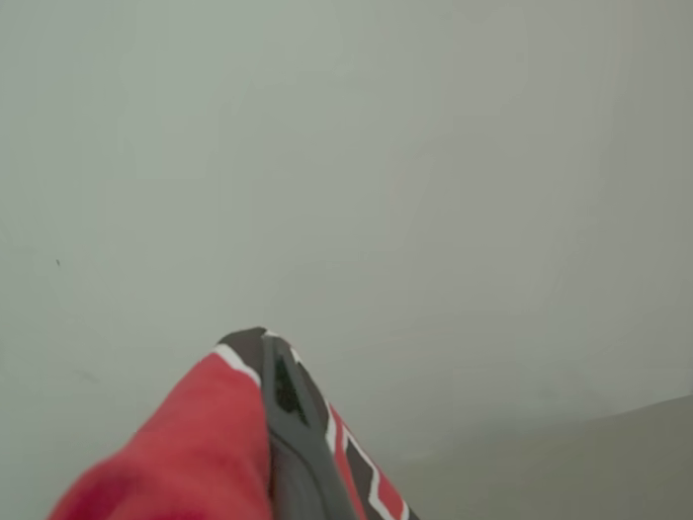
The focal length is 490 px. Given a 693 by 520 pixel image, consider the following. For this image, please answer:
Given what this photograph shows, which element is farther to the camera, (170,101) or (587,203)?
(587,203)

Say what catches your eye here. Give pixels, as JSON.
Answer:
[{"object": "jersey", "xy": [184, 519]}]

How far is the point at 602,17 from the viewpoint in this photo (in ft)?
3.064

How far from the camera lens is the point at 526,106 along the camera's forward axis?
0.879m

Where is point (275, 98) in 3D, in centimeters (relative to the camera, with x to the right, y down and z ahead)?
(-9.9, -22.3, 67.0)

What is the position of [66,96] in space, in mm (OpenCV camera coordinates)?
(-337, -201, 542)

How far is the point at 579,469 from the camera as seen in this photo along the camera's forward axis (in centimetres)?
53.7

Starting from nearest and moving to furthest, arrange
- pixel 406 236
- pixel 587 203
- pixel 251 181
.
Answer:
pixel 251 181 → pixel 406 236 → pixel 587 203

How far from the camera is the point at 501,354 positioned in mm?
947

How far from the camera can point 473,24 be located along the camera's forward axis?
2.639 ft

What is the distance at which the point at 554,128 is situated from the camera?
918 millimetres

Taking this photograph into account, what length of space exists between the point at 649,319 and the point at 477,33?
2.427ft

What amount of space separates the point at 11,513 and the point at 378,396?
579 millimetres

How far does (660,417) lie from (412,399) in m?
0.352

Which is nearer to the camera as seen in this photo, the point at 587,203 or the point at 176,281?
the point at 176,281

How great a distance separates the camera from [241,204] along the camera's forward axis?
66.8 cm

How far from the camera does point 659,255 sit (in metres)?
1.127

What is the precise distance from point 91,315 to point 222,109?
328mm
